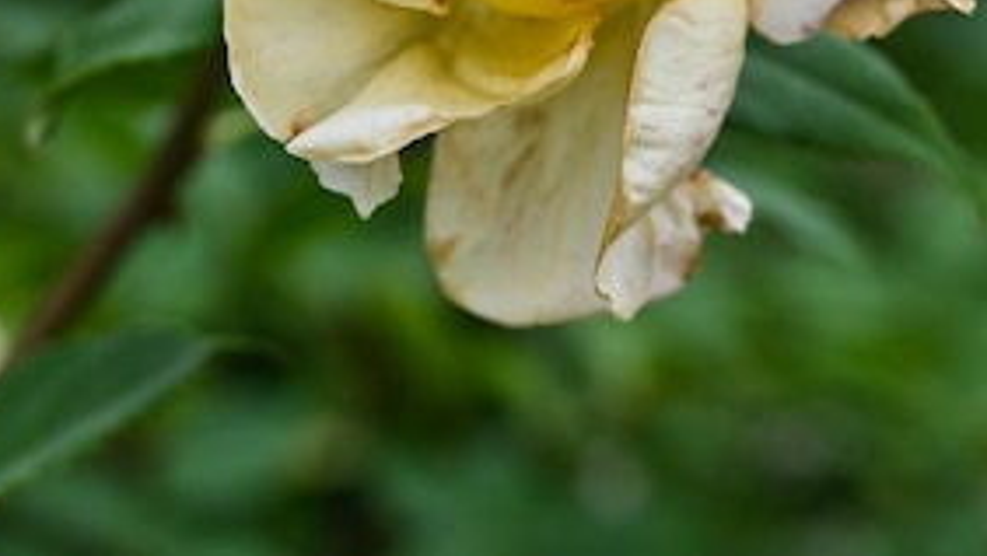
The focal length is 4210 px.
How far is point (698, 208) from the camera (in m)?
0.451
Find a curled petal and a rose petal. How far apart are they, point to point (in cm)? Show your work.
Curled petal: at (369, 50), depth ~ 45.0 cm
Rose petal: at (593, 169), depth ~ 45.3 cm
Gap across the image ~ 2.7 cm
Depth gap = 45.3 - 45.0 = 0.3 cm
Distance = sqrt(gap across the image**2 + depth gap**2) = sqrt(2.7**2 + 0.3**2) = 2.7 cm
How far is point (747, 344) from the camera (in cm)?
81.7
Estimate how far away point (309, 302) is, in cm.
79.9
